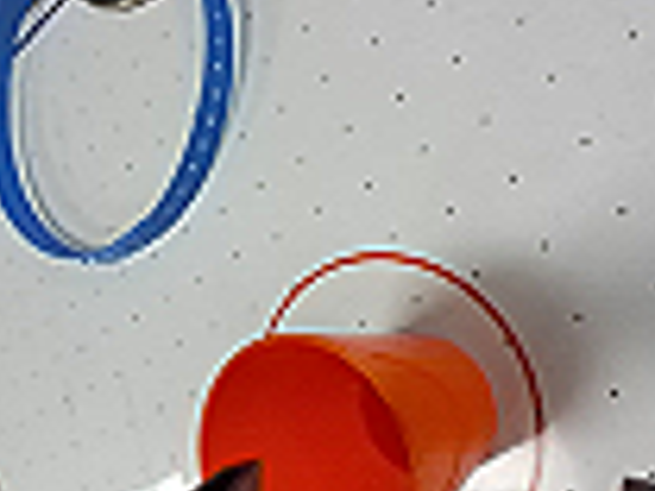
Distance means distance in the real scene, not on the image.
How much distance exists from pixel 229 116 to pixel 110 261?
0.336ft

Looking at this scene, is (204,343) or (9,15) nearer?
(204,343)

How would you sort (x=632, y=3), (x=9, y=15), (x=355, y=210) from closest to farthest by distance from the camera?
(x=632, y=3), (x=355, y=210), (x=9, y=15)

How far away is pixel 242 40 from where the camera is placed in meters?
0.270

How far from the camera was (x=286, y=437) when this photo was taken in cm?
19.0

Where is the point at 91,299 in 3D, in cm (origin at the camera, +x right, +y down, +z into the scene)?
(-13.4, 3.1, 33.1)

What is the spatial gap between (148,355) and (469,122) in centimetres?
20.2

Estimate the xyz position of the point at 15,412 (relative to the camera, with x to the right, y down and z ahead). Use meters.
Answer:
(-0.198, 0.107, 0.372)

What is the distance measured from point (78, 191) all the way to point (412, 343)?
0.802 ft

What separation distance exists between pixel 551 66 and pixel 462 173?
46mm

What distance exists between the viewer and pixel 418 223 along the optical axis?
0.215m

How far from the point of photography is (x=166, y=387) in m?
0.293

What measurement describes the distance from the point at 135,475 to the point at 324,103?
0.709 ft

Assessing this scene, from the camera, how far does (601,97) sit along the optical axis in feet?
0.586

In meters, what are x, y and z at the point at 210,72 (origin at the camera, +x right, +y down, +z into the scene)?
(-0.052, -0.078, 0.258)

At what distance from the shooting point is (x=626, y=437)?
17.2cm

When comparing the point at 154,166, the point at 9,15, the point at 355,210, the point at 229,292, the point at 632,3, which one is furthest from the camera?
the point at 9,15

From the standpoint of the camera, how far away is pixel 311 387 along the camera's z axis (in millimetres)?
192

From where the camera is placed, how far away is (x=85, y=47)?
343 millimetres

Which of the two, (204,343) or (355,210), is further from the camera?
(204,343)

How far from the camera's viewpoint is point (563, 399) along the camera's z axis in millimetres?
183

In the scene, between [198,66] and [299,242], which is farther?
[198,66]

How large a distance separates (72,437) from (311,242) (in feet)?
0.668
